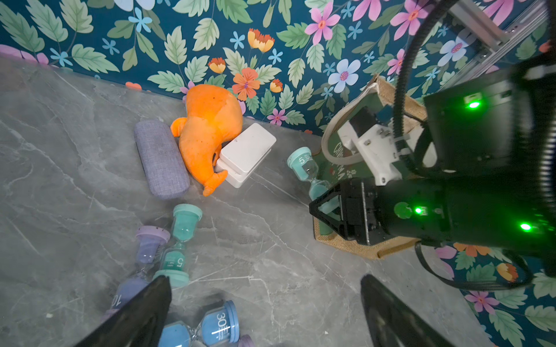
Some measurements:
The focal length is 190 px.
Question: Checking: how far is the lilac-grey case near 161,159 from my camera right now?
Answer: 12.6 inches.

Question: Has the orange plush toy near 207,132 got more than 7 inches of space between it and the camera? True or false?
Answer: True.

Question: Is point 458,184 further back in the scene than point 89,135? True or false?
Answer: False.

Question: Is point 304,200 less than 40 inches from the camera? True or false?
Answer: True.

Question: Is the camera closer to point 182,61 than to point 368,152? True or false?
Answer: False.

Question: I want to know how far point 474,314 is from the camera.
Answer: 20.8 inches.

